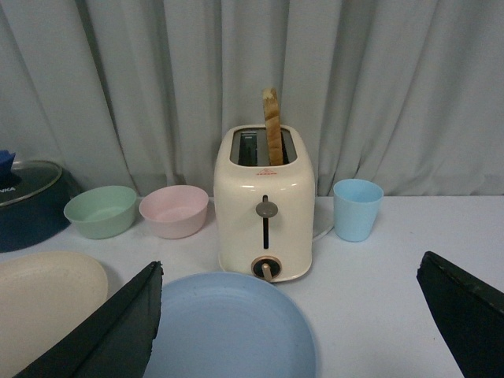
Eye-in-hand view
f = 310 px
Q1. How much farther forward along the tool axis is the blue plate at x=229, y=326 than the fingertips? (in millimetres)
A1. 166 mm

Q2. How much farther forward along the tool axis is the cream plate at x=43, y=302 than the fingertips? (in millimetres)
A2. 204 mm

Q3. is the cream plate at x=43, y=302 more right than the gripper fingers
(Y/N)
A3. N

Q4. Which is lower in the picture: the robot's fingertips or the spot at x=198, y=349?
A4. the spot at x=198, y=349

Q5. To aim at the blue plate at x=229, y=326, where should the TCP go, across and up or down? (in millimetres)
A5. 36 mm to the left, 253 mm down

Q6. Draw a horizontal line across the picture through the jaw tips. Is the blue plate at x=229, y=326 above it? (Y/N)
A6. N

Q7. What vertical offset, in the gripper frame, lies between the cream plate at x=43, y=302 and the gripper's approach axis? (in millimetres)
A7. 259 mm down

